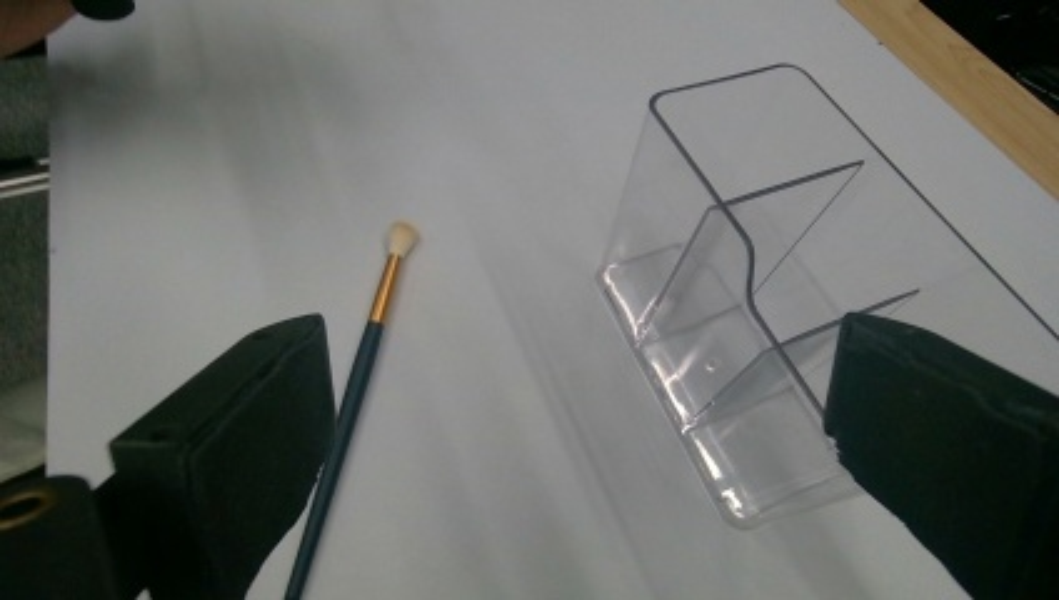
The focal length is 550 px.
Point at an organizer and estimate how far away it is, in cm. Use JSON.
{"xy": [778, 233], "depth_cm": 19.5}
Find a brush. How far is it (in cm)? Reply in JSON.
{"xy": [403, 238], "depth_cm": 25.5}
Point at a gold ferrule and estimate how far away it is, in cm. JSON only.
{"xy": [388, 281], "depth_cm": 24.2}
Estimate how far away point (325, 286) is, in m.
0.25
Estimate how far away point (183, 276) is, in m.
0.24
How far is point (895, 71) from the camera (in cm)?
35.4
